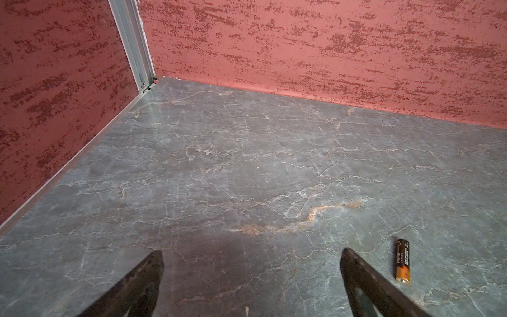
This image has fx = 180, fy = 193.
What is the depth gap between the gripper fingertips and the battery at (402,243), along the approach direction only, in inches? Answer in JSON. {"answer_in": 2.8}
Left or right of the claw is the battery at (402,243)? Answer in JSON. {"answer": "right"}
